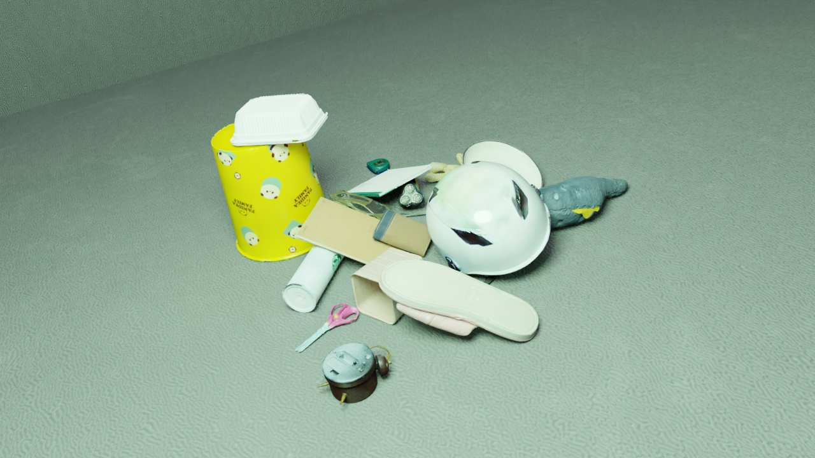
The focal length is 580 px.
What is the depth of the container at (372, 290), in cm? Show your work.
Edge pixels: (393, 247), (369, 316)
True size across the line of sight ≈ 13.3 cm
Size in the image = √((393 − 369)² + (316 − 247)²) = 73 px
Depth = focal length × true size / size in the image = 580 × 13.3 / 73 = 105.7 cm
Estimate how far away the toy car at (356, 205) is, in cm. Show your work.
Edge pixels: (332, 193), (384, 213)
True size across the line of sight ≈ 12.5 cm
Size in the image = √((384 − 332)² + (213 − 193)²) = 56 px
Depth = focal length × true size / size in the image = 580 × 12.5 / 56 = 129.5 cm
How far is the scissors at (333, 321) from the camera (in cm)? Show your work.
Edge pixels: (294, 349), (359, 312)
True size across the line of sight ≈ 13.3 cm
Size in the image = √((359 − 294)² + (349 − 312)²) = 75 px
Depth = focal length × true size / size in the image = 580 × 13.3 / 75 = 102.9 cm
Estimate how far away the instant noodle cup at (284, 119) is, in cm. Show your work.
Edge pixels: (233, 122), (327, 116)
True size across the line of sight ≈ 18.7 cm
Size in the image = √((327 − 233)² + (122 − 116)²) = 94 px
Depth = focal length × true size / size in the image = 580 × 18.7 / 94 = 115.4 cm
